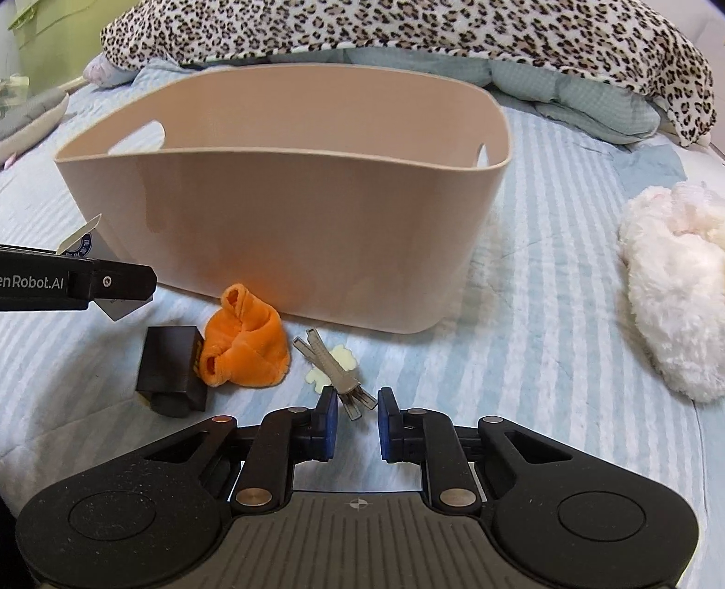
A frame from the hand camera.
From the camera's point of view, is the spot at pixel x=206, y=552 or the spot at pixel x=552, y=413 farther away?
the spot at pixel x=552, y=413
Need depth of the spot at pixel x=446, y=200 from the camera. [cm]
approx. 12.7cm
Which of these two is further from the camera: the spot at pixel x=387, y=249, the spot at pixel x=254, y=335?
the spot at pixel x=254, y=335
